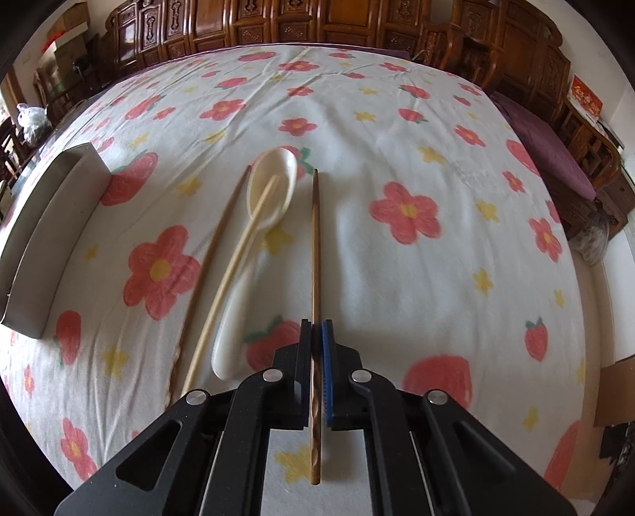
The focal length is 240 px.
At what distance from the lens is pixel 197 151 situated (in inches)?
7.73

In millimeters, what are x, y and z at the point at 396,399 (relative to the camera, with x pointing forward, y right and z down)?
(66, 25, 41)

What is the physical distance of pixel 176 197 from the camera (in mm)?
171

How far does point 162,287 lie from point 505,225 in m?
0.277

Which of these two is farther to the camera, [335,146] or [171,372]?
[335,146]

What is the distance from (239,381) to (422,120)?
1.018ft

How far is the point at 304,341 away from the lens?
0.101 meters

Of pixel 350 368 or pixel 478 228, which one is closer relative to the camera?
pixel 350 368

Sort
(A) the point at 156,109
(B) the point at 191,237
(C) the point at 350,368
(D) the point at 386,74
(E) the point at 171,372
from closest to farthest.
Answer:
(C) the point at 350,368 < (E) the point at 171,372 < (B) the point at 191,237 < (A) the point at 156,109 < (D) the point at 386,74

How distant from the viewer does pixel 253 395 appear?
6.7 cm

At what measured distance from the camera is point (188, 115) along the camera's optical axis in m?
0.234

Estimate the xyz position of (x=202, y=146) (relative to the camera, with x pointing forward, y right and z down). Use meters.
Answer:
(0.200, -0.112, -0.120)

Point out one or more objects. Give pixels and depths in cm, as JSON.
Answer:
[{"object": "flowered tablecloth", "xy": [397, 158], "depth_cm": 19.4}, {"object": "dark wooden chopstick", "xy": [315, 246], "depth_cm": 15.1}, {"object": "white spoon", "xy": [285, 173], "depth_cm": 16.2}, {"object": "pale chopstick", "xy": [234, 270], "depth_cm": 13.7}]

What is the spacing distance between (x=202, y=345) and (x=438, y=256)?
0.159m

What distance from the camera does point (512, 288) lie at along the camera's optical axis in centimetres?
14.2

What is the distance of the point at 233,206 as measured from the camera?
0.166 m

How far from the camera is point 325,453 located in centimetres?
10.0
